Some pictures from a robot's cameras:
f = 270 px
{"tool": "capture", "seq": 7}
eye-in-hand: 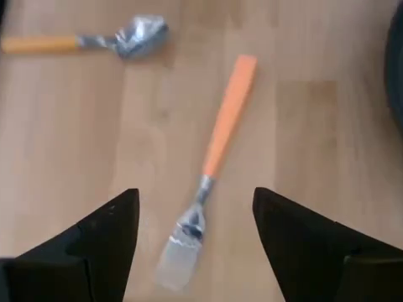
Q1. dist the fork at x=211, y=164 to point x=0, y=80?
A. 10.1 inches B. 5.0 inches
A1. A

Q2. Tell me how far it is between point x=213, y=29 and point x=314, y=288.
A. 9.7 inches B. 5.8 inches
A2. A

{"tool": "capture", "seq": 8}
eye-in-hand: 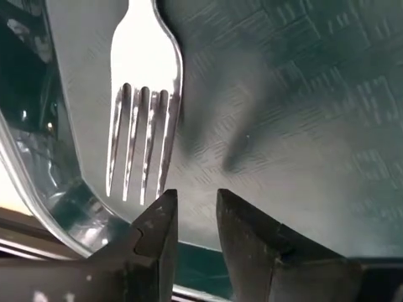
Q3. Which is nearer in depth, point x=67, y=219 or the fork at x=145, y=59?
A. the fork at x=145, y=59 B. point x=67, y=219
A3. A

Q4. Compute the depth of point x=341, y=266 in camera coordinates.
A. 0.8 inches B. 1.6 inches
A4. B

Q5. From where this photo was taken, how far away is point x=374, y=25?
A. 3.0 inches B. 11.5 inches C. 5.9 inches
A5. A

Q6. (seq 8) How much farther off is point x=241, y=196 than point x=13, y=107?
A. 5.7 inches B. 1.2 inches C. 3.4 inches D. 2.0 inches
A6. B

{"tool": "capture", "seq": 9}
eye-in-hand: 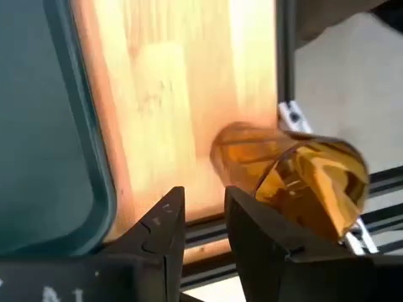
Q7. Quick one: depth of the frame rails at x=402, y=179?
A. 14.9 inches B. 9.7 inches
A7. A

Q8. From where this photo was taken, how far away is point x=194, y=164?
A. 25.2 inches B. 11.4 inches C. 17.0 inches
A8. B

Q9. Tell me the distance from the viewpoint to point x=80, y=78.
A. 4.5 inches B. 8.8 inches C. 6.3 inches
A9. B

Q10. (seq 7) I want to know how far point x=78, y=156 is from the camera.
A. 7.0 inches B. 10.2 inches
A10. B

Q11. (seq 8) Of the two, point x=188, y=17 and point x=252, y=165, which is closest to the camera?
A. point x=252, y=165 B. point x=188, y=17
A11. B

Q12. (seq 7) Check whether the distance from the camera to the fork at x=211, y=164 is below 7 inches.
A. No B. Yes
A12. A

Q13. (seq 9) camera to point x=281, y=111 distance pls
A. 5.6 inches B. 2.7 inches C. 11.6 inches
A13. C

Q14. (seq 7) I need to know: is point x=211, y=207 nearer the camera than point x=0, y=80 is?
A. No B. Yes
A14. B

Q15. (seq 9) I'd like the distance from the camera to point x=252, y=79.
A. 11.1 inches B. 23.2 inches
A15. A

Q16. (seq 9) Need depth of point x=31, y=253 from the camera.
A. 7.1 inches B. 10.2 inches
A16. B

